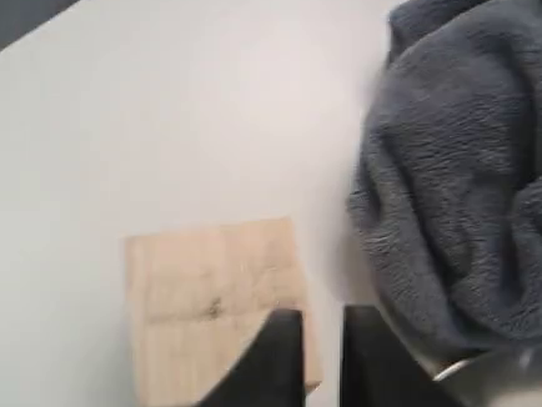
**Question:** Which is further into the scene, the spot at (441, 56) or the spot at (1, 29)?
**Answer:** spot at (1, 29)

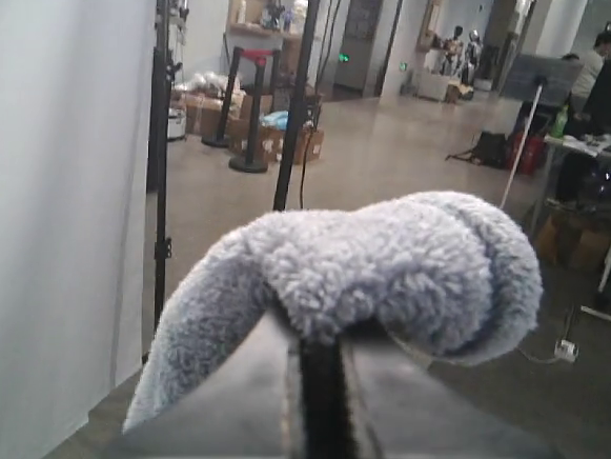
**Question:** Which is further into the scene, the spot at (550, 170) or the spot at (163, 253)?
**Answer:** spot at (550, 170)

